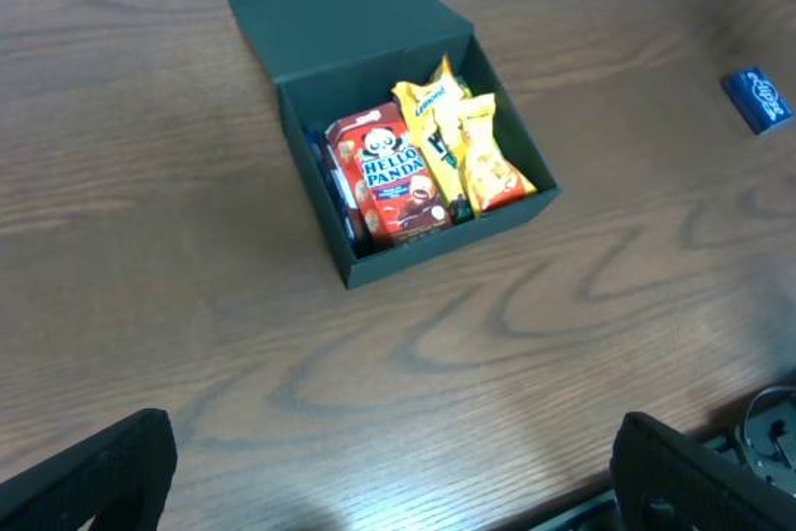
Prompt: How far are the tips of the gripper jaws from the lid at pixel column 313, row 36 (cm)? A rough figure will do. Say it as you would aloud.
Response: forty-four centimetres

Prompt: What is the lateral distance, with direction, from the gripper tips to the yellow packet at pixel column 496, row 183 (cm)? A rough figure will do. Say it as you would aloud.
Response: ten centimetres right

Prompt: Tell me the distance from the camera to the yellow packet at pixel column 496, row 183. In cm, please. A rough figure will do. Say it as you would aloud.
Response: forty-four centimetres

